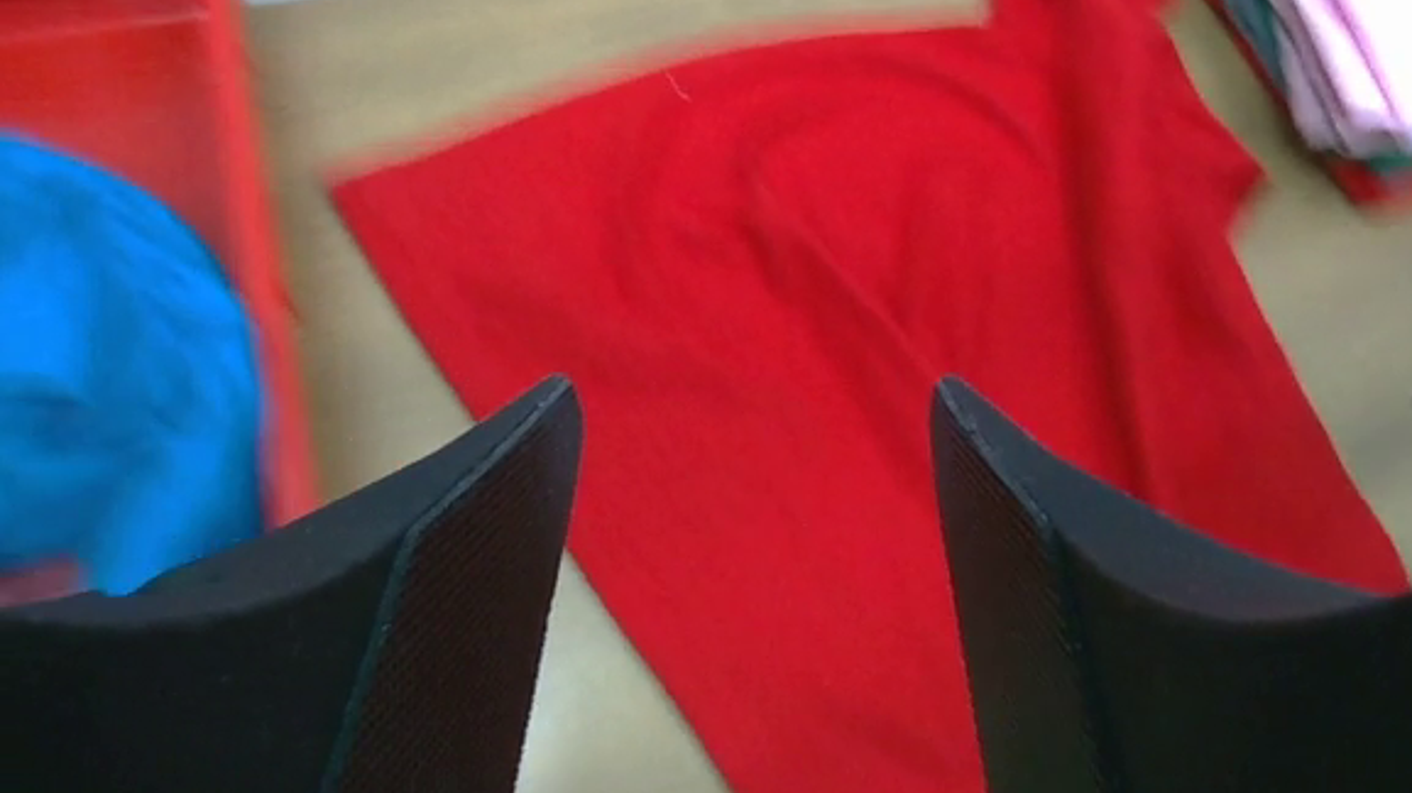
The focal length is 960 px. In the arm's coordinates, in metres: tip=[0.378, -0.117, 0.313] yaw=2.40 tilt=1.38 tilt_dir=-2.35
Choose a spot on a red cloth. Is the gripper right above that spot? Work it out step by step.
Red cloth: pixel (752, 241)
Going straight down, the gripper lands at: (645, 647)
Offset right in the image ~ 0.040 m
Offset up in the image ~ 0.201 m
Image right, in the arm's axes = (cos(yaw), sin(yaw)) = (cos(2.40), sin(2.40)) = (-0.737, 0.675)
Image up, in the arm's axes = (-sin(yaw), cos(yaw)) = (-0.675, -0.737)
Move = offset right * image right + offset up * image up = 0.040 * (-0.737, 0.675) + 0.201 * (-0.675, -0.737) = (-0.165, -0.121) m
Target = tip + move = (0.378, -0.117) + (-0.165, -0.121) = (0.213, -0.238) m
Distance to move = sqrt((-0.165)**2 + (-0.121)**2) = 0.205 m
Lined up (within 0.02 m)? 0.205 >= 0.02, so no
